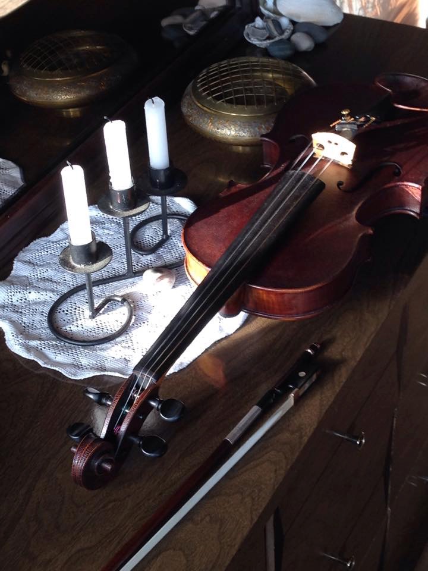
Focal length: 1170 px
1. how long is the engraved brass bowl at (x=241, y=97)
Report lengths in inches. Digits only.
5.6
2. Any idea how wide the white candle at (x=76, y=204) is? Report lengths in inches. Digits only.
0.7
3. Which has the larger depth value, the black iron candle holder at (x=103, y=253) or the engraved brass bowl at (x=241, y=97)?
engraved brass bowl
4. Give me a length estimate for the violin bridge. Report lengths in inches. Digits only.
1.7
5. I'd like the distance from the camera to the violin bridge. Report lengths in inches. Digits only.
45.6
